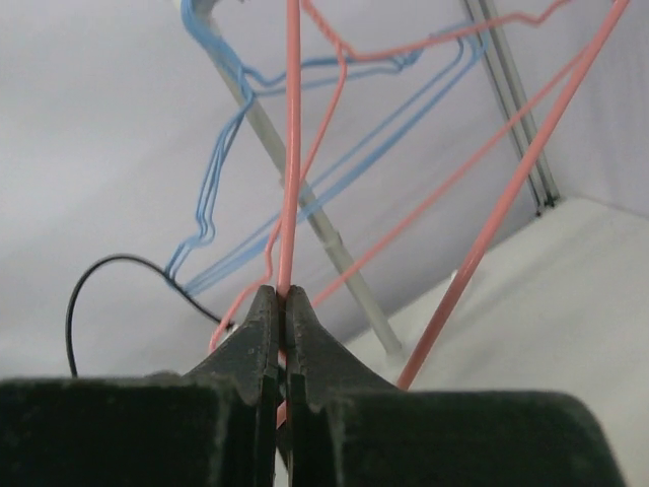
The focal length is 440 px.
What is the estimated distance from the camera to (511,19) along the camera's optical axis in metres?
0.639

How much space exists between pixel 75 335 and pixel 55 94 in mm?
390

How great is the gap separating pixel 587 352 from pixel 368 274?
366mm

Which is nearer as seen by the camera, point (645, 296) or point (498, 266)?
point (645, 296)

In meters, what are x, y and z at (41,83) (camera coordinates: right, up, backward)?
(-0.390, 0.220, -0.566)

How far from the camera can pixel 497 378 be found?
57.5 centimetres

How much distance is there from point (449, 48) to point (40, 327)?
2.646 ft

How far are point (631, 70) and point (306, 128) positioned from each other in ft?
1.369

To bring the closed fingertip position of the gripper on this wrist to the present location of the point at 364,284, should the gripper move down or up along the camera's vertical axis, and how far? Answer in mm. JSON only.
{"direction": "down", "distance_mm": 36}

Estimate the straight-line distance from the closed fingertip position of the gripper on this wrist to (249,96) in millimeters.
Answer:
313

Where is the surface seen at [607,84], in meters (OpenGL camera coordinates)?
(0.361, 0.203, -0.585)

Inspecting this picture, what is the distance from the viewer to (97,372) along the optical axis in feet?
2.446

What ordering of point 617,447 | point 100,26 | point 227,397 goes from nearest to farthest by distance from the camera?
point 227,397
point 617,447
point 100,26

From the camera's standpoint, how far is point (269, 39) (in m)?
0.627

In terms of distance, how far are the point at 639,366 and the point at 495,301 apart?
0.665 feet

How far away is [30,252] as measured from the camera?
642mm

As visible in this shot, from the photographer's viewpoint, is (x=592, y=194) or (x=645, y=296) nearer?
(x=645, y=296)

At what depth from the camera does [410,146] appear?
747 millimetres

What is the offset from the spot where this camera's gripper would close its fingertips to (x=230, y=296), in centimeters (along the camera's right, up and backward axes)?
(-15.2, -7.7, -61.0)

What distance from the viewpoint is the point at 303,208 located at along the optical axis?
0.506 metres

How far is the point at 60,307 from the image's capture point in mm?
686

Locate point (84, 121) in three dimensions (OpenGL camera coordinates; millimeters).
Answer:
(-345, 176, -598)

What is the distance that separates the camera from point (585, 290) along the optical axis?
617 mm

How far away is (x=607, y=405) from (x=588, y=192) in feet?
1.280

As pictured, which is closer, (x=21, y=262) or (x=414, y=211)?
(x=21, y=262)

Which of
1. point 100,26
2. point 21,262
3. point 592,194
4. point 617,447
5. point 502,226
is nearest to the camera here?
point 617,447

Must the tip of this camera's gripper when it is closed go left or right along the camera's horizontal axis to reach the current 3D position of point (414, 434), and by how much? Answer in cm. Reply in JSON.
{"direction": "right", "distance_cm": 2.0}
